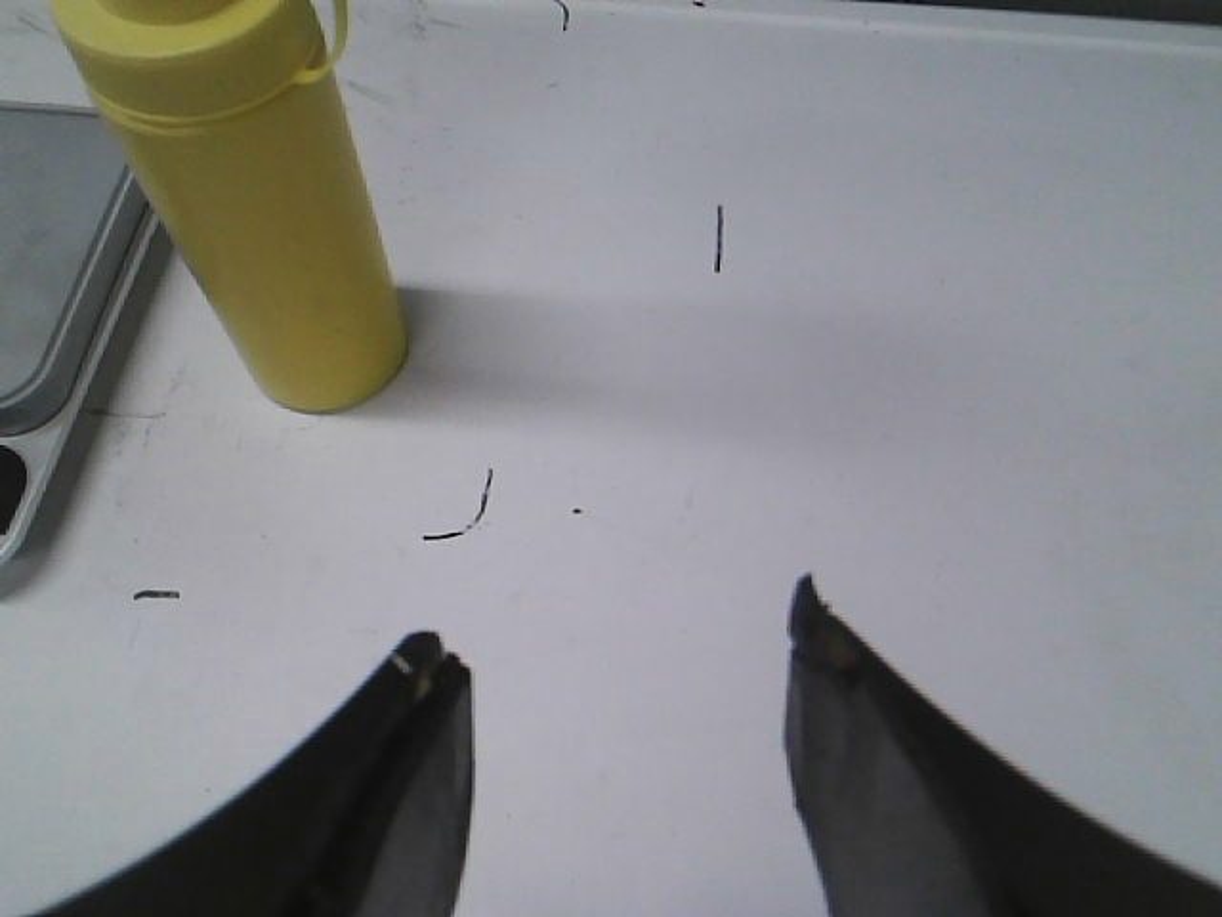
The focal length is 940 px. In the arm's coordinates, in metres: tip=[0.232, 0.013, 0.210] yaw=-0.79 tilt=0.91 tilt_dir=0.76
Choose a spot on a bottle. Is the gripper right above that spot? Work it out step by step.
Bottle: pixel (214, 90)
Where the gripper would land: (618, 888)
Gap right in the image ≈ -0.098 m
Gap up in the image ≈ 0.164 m
Image right, in the arm's axes = (cos(yaw), sin(yaw)) = (cos(-0.79), sin(-0.79)) = (0.704, -0.710)
Image up, in the arm's axes = (-sin(yaw), cos(yaw)) = (0.710, 0.704)
Move = gap right × image right + gap up × image up = -0.098 × (0.704, -0.710) + 0.164 × (0.710, 0.704) = (0.047, 0.185) m
Target = tip + move = (0.232, 0.013) + (0.047, 0.185) = (0.279, 0.198) m
Length of the move = √(0.047² + 0.185²) = 0.191 m
Lined up (within 0.02 m)? 0.191 ≥ 0.02, so no
